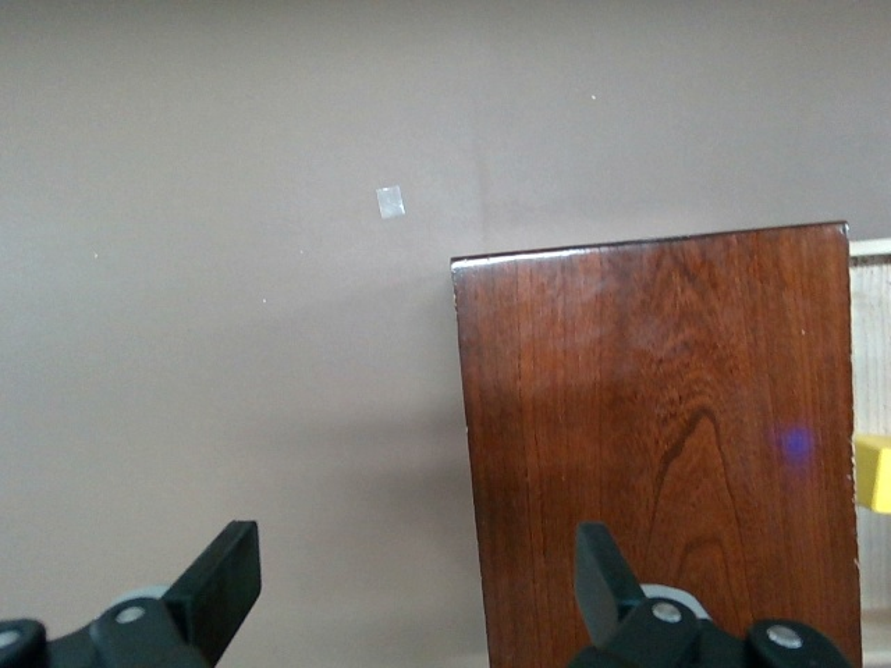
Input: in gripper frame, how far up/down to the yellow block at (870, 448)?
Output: 4.3 centimetres down
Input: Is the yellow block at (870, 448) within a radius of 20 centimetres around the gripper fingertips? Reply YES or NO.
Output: NO
